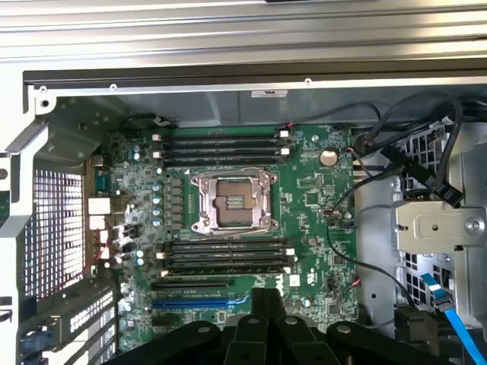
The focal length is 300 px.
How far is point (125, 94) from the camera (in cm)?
21.2
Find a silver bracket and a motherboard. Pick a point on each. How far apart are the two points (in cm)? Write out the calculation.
Silver bracket: at (427, 227), depth ≈ 27.3 cm
Motherboard: at (218, 216), depth ≈ 35.3 cm
Difference in the image plane ≈ 19.8 cm
Depth difference = 35.3 - 27.3 = 8.0 cm
Distance = √(difference in the image plane² + depth difference²) = √(19.8² + 8.0²) = 21.4 cm
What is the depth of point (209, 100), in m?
0.250
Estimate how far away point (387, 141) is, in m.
0.359
